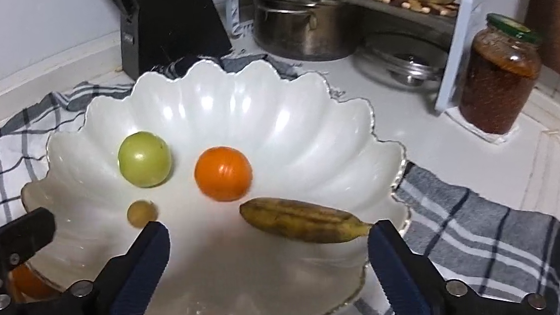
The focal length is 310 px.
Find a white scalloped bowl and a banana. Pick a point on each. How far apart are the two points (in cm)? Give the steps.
White scalloped bowl: pixel (233, 283), depth ≈ 19.7 cm
Banana: pixel (295, 220), depth ≈ 20.4 cm
Offset in the image plane ≈ 6.1 cm
Depth offset = 20.4 − 19.7 = 0.7 cm
Distance = √(offset in the image plane² + depth offset²) = √(6.1² + 0.7²) = 6.1 cm
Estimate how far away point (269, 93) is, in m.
0.316
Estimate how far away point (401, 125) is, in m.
0.359
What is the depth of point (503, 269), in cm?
18.9
